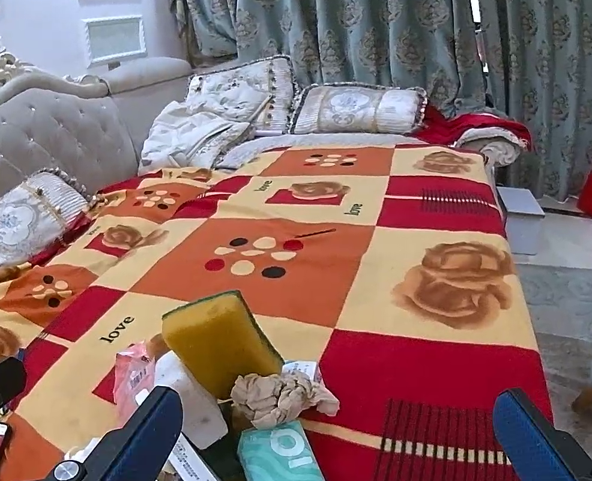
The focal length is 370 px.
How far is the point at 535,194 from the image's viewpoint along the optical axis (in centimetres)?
184.9

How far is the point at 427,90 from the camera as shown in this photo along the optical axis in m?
1.712

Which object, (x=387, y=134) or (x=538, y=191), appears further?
(x=538, y=191)

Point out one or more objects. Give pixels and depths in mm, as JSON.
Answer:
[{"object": "green tissue pack", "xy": [283, 472], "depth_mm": 224}, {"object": "brown crumpled wad", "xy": [278, 397], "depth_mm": 263}]

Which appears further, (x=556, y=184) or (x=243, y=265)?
(x=556, y=184)

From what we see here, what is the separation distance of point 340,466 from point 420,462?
65 mm

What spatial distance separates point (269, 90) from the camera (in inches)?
76.34

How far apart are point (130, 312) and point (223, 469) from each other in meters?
0.310

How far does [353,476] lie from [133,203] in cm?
113.0

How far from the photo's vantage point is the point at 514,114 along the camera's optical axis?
1.737 metres

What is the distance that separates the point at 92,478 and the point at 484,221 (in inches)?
25.70

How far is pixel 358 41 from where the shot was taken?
1.729 meters

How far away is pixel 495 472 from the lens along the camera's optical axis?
21.6cm

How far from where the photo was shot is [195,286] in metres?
0.518

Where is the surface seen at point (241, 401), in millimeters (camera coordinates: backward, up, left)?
(-259, -120, 43)

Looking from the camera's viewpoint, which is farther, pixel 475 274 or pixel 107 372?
pixel 475 274

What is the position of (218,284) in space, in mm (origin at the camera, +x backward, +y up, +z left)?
(-516, -60, 110)

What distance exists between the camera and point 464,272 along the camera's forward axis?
460 mm
